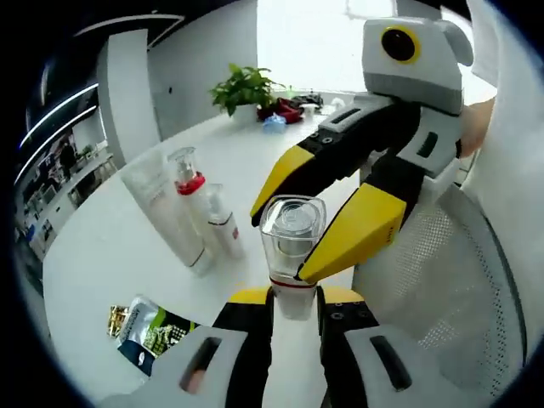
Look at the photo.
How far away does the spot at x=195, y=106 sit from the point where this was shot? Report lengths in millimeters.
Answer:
2181
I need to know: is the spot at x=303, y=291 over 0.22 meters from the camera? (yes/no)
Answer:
no
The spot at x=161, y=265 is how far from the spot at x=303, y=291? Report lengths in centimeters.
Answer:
27.6
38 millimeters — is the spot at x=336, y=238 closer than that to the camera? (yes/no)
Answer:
no
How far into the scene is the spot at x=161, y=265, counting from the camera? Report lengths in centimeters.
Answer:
24.3
